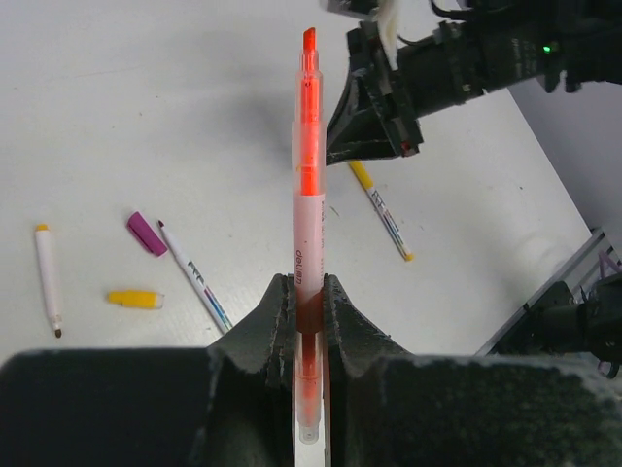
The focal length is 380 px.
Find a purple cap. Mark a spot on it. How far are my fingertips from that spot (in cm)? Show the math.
Where the fingertips would meet: pixel (311, 283), depth ≈ 14.9 cm
Purple cap: pixel (139, 228), depth ≈ 32.4 cm
Ahead = object depth − fingertip depth = 32.4 − 14.9 = 17.5 cm
Right of the fingertips ≈ -14.7 cm
Down from the fingertips ≈ -2.6 cm
Distance = √(ahead² + right² + down²) = √(17.5² + (-14.7)² + (-2.6)²) = 23.0 cm
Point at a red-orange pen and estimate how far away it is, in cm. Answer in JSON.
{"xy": [307, 128], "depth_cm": 10.8}
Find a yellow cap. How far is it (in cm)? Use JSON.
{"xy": [132, 299], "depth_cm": 30.4}
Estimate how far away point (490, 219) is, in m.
0.557
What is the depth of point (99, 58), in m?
0.360
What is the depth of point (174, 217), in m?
0.348
